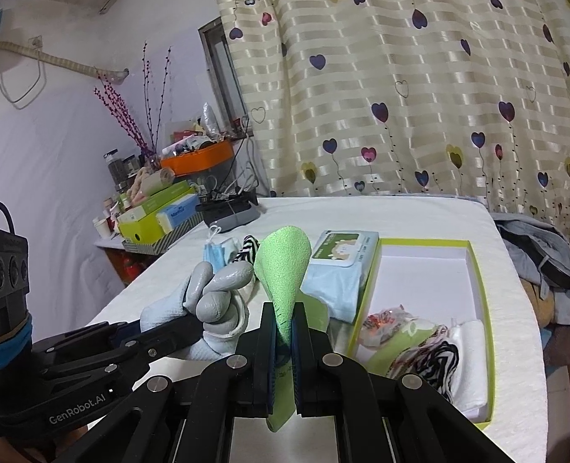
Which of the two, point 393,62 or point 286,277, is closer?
point 286,277

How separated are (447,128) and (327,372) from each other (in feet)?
2.59

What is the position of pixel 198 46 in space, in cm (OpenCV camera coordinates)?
(-35.6, -79.0, 82.8)

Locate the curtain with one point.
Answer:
(426, 92)

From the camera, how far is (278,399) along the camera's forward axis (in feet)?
0.34

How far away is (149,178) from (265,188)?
45.1 centimetres

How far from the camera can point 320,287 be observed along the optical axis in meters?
0.30

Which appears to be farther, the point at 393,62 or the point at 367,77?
the point at 367,77

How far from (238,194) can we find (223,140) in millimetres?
404

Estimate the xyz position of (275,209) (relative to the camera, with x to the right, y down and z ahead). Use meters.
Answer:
(-0.027, -0.060, 0.703)

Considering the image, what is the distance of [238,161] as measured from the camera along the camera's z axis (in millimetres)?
1034

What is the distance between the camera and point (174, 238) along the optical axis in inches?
28.19

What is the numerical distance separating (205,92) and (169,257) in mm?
732

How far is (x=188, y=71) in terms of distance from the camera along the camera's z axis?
0.91 metres

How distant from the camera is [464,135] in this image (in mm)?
573

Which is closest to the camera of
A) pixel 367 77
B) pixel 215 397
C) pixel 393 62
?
pixel 215 397

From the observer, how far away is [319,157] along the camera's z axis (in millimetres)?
784

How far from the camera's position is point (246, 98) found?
71.5 cm
